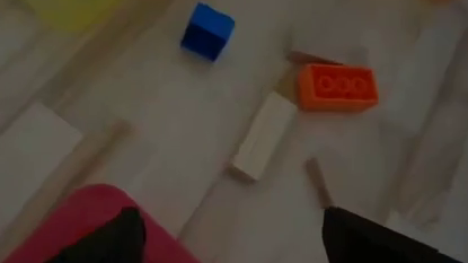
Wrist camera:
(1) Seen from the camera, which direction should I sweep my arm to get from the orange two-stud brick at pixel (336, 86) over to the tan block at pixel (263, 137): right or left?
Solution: Left.
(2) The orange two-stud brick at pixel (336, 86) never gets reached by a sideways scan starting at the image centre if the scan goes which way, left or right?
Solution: Left.
